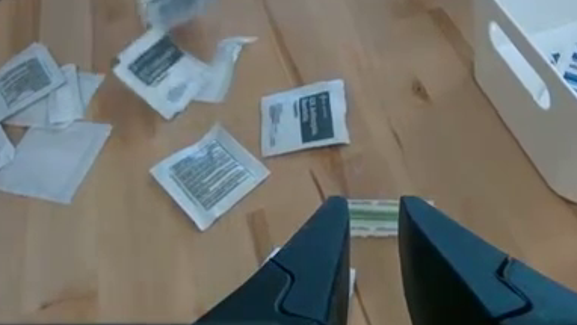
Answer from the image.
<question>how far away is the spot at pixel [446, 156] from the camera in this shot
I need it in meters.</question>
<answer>Roughly 0.279 meters</answer>
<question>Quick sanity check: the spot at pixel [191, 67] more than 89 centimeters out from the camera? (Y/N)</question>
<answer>N</answer>
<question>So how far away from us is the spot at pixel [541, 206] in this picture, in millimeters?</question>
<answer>Roughly 251 millimeters</answer>
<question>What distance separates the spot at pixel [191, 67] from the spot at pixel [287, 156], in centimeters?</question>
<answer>Roughly 11.4 centimeters</answer>
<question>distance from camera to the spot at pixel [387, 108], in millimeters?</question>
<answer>Roughly 308 millimeters</answer>
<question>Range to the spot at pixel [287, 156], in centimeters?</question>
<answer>Roughly 30.3 centimeters</answer>
